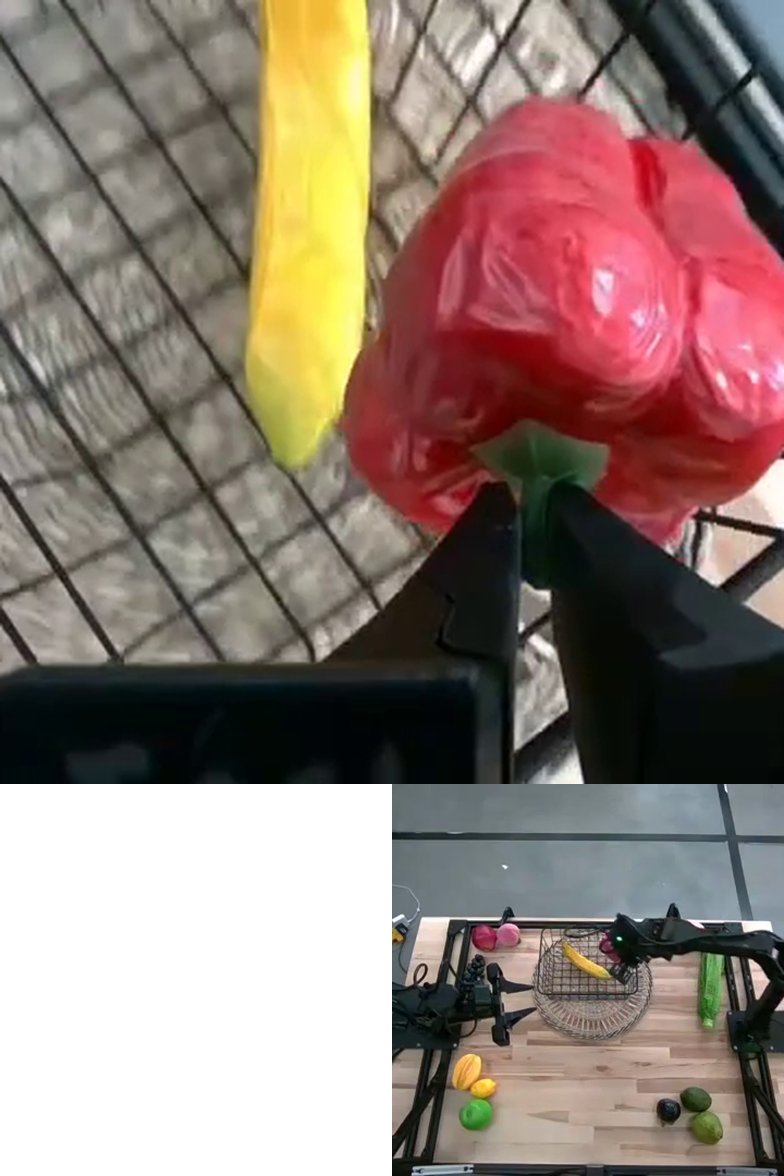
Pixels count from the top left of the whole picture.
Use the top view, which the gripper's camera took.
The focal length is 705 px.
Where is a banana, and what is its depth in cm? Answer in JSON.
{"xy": [305, 219], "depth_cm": 21.1}
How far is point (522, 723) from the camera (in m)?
0.248
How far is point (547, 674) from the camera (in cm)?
25.2
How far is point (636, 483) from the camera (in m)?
0.112
